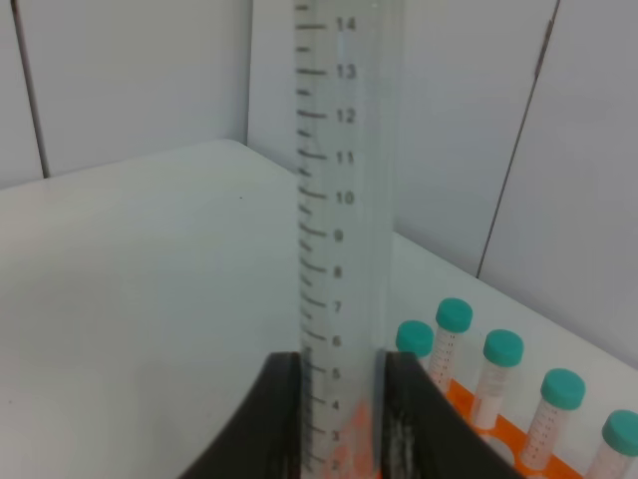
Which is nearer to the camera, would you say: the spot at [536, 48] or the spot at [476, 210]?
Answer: It's the spot at [536, 48].
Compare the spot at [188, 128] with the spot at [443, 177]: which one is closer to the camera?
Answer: Should be the spot at [443, 177].
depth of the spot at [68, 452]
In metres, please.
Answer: 0.39 metres from the camera.
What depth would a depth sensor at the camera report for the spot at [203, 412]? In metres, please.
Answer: Estimated at 0.43 metres.
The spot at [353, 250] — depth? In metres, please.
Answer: The spot at [353, 250] sits about 0.09 metres away.
